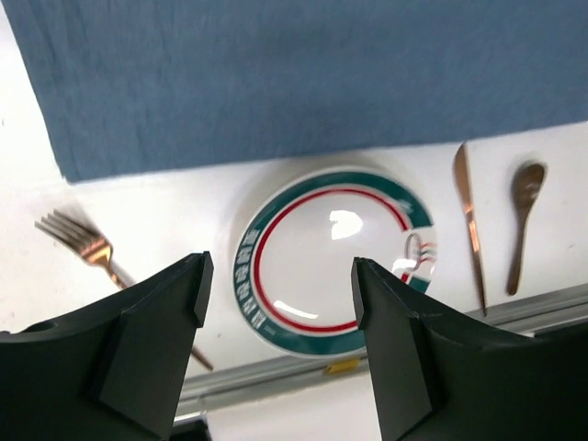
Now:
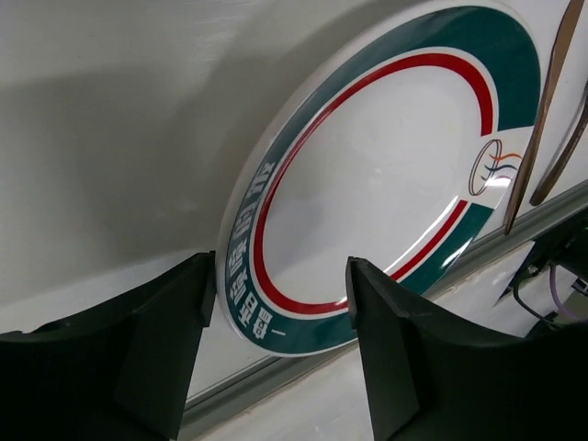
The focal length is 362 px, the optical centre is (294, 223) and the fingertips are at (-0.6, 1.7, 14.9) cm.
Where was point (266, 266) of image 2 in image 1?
[263, 286]
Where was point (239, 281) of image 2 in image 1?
[243, 287]
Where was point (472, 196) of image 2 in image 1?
[411, 271]
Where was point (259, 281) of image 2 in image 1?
[258, 292]
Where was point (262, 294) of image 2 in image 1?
[259, 301]
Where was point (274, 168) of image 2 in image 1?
[260, 233]
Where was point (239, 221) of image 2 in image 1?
[240, 253]
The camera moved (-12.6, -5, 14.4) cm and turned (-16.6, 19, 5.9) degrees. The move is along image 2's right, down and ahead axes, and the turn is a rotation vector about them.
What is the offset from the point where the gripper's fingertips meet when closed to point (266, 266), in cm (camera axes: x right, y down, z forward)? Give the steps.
In image 1: (263, 286)
Lens distortion: small
Corrected for the turn = (263, 286) rotated by (16.6, -19, -5.9) degrees = (136, 190)
Shift in x = 136 - 266 = -130 px
Pixels from centre = 136 - 294 = -158 px
Depth = (focal length × move right - pixels from centre × move ahead) / shift = (362 × (-12.6) - (-158) × 14.4) / (-130) = (-4561.2 - (-2275.2)) / (-130) = -2286 / (-130) = 17.6 cm
Right of the camera = (x - centre x) × depth / focal length = (266 - 294) × 17.6 / 362 = -1.4 cm
Down from the camera = (y - centre y) × depth / focal length = (266 - 223) × 17.6 / 362 = 2.1 cm
Offset = (right, down, depth) - fingertips = (-1.4, 2.1, 17.6) - (-0.6, 1.7, 14.9) = (-0.8, 0.4, 2.7) cm
Between the fingers? no
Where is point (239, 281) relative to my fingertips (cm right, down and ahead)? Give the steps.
In image 1: (243, 287)
Lens distortion: small
Corrected for the turn = (243, 287) rotated by (16.6, -19, -5.9) degrees = (112, 194)
Shift in x = 112 - 239 = -127 px
Pixels from centre = 112 - 294 = -182 px
Depth = (focal length × move right - pixels from centre × move ahead) / shift = (362 × (-12.6) - (-182) × 14.4) / (-127) = (-4561.2 - (-2620.8)) / (-127) = -1940.4 / (-127) = 15.3 cm
Right of the camera = (x - centre x) × depth / focal length = (239 - 294) × 15.3 / 362 = -2.3 cm
Down from the camera = (y - centre y) × depth / focal length = (281 - 223) × 15.3 / 362 = 2.5 cm
Offset = (right, down, depth) - fingertips = (-2.3, 2.5, 15.3) - (-0.6, 1.7, 14.9) = (-1.7, 0.8, 0.4) cm
Between the fingers? yes
